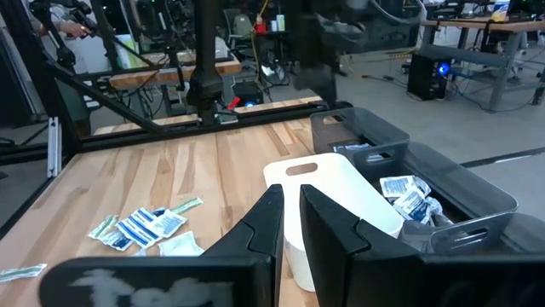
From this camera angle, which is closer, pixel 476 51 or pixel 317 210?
pixel 317 210

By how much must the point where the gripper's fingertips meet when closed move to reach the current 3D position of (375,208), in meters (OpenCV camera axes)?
(0.123, 0.053, 0.246)

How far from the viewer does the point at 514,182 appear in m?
1.739

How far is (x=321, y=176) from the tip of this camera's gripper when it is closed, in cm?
37.0

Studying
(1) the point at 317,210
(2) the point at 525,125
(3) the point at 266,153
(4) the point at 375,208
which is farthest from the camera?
(2) the point at 525,125

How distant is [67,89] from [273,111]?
21.93 inches

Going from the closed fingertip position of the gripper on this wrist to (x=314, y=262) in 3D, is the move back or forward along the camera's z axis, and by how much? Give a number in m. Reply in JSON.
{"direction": "back", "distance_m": 0.023}

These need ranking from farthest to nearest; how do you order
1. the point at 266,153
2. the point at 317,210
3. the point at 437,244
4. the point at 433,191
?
the point at 266,153 > the point at 433,191 > the point at 437,244 > the point at 317,210

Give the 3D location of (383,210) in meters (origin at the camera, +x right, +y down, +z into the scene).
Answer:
(0.140, 0.071, 0.344)

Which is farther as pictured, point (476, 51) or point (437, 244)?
point (476, 51)

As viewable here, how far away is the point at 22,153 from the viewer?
0.711m

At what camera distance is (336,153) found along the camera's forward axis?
465mm

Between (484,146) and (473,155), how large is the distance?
21.1 cm

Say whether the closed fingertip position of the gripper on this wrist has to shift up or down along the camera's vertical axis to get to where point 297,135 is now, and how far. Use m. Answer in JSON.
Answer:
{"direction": "up", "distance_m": 0.066}

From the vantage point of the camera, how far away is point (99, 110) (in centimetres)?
86.3

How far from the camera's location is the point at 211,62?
0.695 m

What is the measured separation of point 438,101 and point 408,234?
3295 mm

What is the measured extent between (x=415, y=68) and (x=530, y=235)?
3.341 metres

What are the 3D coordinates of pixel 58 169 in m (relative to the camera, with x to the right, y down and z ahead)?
(-0.507, 0.038, 0.650)

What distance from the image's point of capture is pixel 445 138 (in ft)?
7.534

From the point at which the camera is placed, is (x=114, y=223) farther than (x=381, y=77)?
No

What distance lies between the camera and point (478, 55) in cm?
257.0

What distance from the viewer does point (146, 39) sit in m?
1.724

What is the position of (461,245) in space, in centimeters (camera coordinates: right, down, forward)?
(22.1, 10.6, 31.6)

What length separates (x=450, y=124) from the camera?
8.292ft

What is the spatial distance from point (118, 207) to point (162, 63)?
1468 mm

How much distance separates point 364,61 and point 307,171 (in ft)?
15.340
